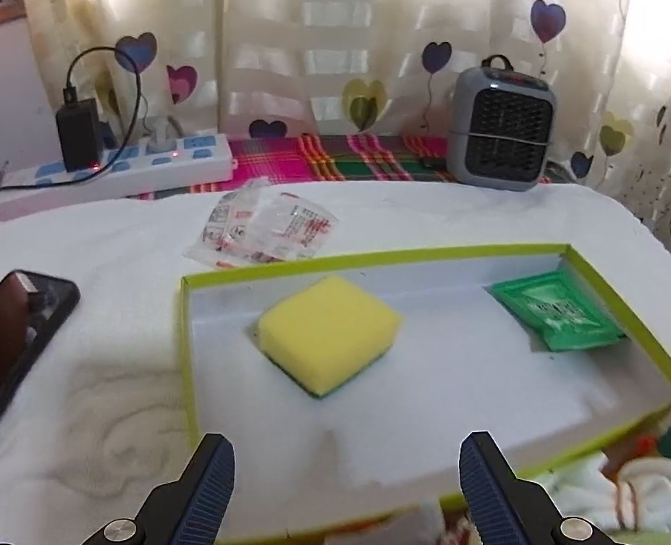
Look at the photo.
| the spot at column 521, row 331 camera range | 11 inches. |
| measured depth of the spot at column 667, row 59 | 21 inches. |
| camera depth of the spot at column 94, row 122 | 15 inches. |
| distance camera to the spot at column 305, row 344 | 8 inches. |
